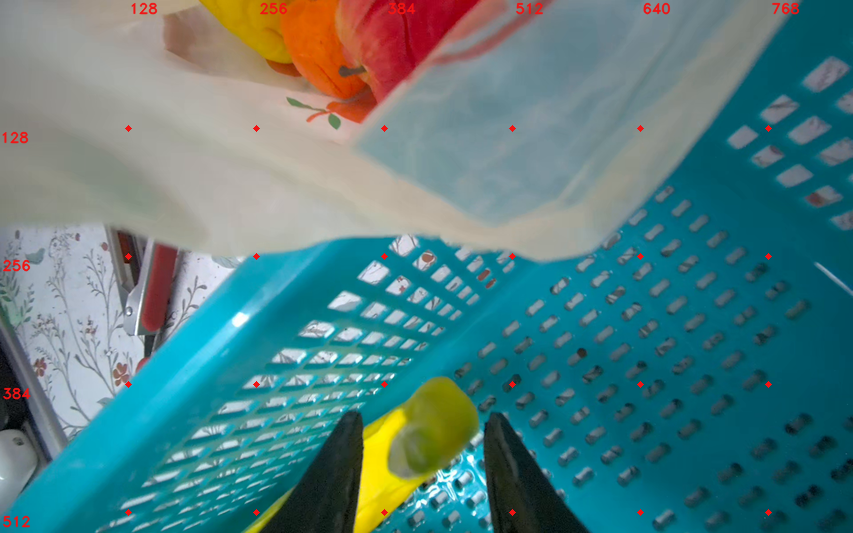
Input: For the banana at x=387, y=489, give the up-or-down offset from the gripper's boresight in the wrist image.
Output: Down by 4.5 cm.
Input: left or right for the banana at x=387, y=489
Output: Left.
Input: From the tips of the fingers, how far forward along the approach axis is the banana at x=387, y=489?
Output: 0.7 cm.
